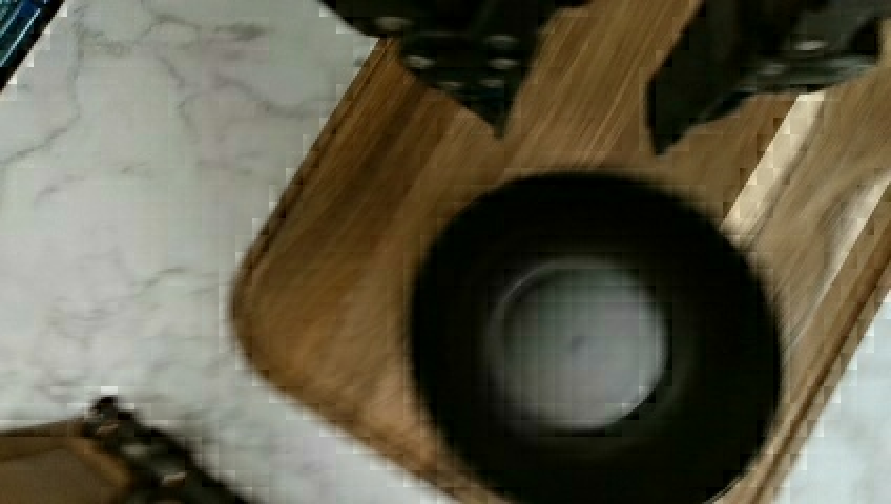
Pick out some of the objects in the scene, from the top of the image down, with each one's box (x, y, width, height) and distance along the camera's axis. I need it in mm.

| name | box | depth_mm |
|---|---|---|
| wooden cutting board | [233, 0, 658, 504] | 377 |
| black bowl | [408, 174, 374, 330] | 361 |
| black metal part | [82, 397, 164, 107] | 301 |

